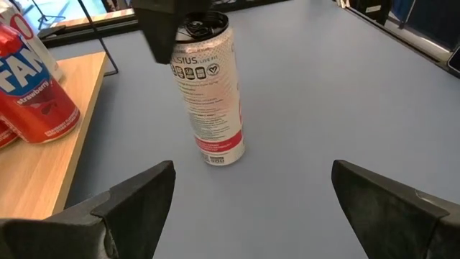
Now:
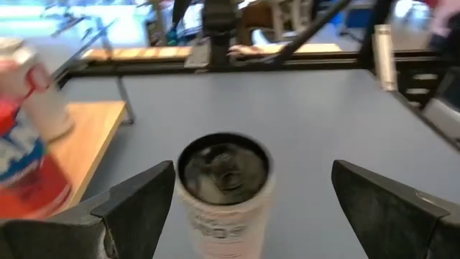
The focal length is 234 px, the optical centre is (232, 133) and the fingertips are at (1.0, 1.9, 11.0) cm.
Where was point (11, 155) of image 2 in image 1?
[23, 71]
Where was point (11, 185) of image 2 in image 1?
[27, 100]
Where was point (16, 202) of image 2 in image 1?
[35, 115]
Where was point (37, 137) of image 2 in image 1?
[42, 62]
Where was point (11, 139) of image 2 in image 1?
[20, 58]
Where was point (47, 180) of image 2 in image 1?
[59, 100]
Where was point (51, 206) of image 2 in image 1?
[66, 122]
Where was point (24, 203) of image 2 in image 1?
[42, 117]
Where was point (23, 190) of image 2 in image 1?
[40, 105]
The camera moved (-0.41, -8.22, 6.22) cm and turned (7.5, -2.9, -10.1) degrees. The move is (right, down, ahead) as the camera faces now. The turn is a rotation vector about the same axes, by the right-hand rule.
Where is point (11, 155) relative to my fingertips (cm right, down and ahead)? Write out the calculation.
Match in image 1: (23, 71)
Lens distortion: small
Without the rotation = (23, 71) rotated by (-7.5, 2.9, 10.1) degrees = (60, 73)
Disparity in y = 73 - 155 = -82 px
Pixels from centre = 73 - 133 = -60 px
Depth = (focal length * move down - pixels from centre * move ahead) / disparity = (234 * (-8.22) - (-60) * 6.22) / (-82) = (-1923.48 - (-373.2)) / (-82) = -1550.28 / (-82) = 18.9 cm
Right of the camera: about -18.1 cm
Down from the camera: about 1.8 cm
From the fingertips = (right, down, depth) - fingertips = (-18.1, 1.8, 18.9) - (1.0, 1.9, 11.0) = (-19.1, -0.1, 7.9) cm
Between the fingers? no
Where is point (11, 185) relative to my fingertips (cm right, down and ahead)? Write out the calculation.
Match in image 1: (27, 100)
Lens distortion: small
Without the rotation = (27, 100) rotated by (-7.5, 2.9, 10.1) degrees = (56, 99)
Disparity in y = 99 - 185 = -86 px
Pixels from centre = 99 - 133 = -34 px
Depth = (focal length * move down - pixels from centre * move ahead) / disparity = (234 * (-8.22) - (-34) * 6.22) / (-86) = (-1923.48 - (-211.48)) / (-86) = -1712 / (-86) = 19.9 cm
Right of the camera: about -19.1 cm
Down from the camera: about 4.6 cm
From the fingertips = (right, down, depth) - fingertips = (-19.1, 4.6, 19.9) - (1.0, 1.9, 11.0) = (-20.1, 2.7, 8.9) cm
Between the fingers? no
